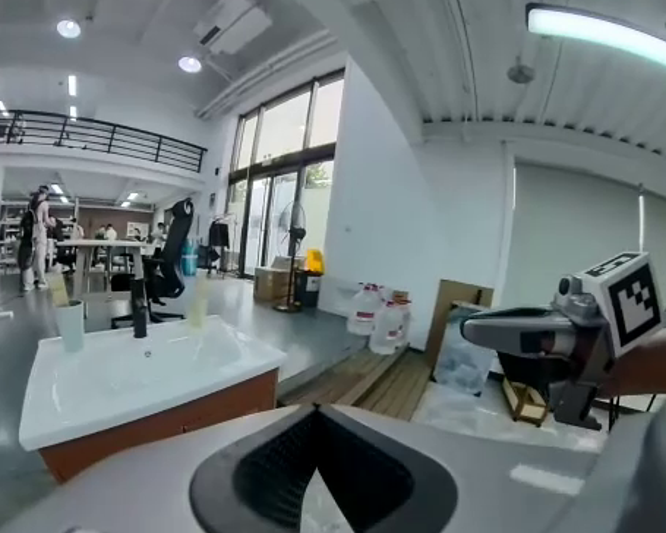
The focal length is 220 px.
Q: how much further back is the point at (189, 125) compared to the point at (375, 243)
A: About 2.0 m
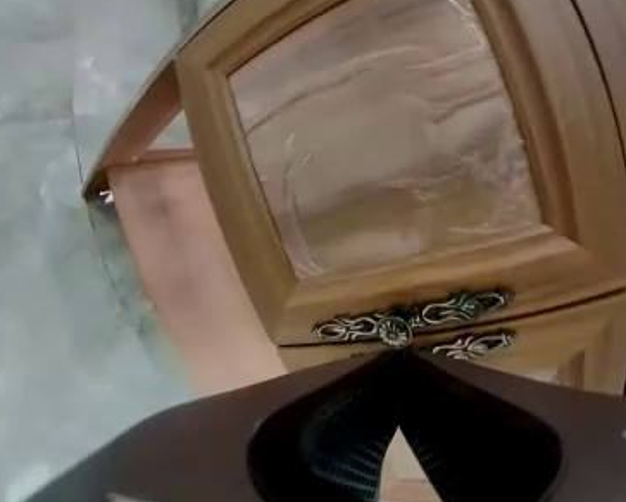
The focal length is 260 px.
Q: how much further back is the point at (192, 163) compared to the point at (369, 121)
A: About 0.3 m
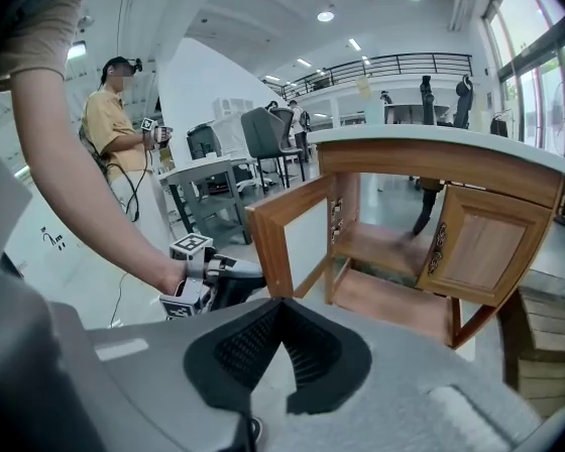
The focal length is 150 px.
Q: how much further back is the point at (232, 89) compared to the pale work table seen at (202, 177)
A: About 1.9 m
